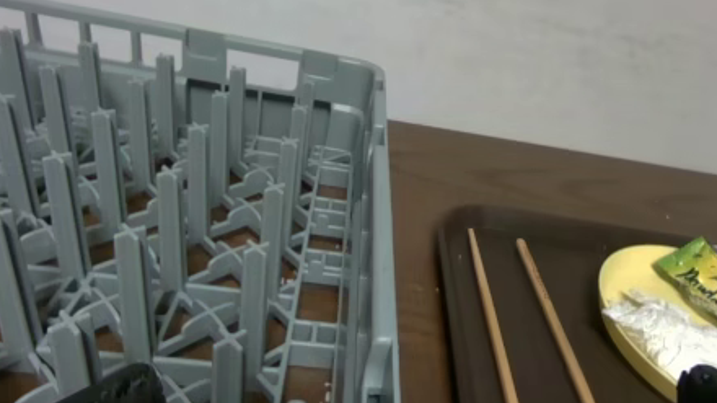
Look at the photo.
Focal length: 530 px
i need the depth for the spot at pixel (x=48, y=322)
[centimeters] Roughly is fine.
28 centimetres
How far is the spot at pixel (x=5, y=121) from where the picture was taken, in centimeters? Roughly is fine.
34 centimetres
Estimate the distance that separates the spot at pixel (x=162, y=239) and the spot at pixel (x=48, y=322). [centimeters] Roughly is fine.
7 centimetres
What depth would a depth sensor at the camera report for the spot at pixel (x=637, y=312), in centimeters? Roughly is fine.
33 centimetres
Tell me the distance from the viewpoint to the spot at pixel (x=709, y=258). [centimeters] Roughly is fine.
39 centimetres
